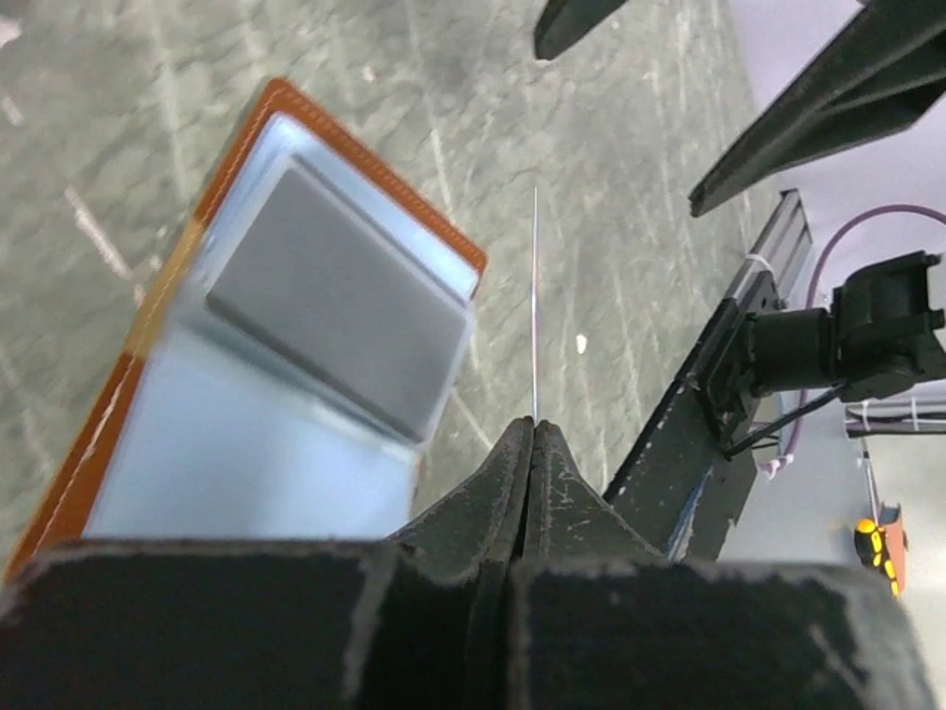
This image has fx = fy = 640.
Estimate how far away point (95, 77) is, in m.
0.17
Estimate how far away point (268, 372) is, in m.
0.18
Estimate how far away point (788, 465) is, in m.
0.59
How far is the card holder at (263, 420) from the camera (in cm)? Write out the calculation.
Real size ≈ 9.6 cm
Edges: (134, 323), (415, 468)
Apparent size = sqrt((415 - 134)^2 + (468 - 323)^2) = 316 px
Depth = focal length * real size / apparent size = 640 * 9.6 / 316 = 19.4 cm
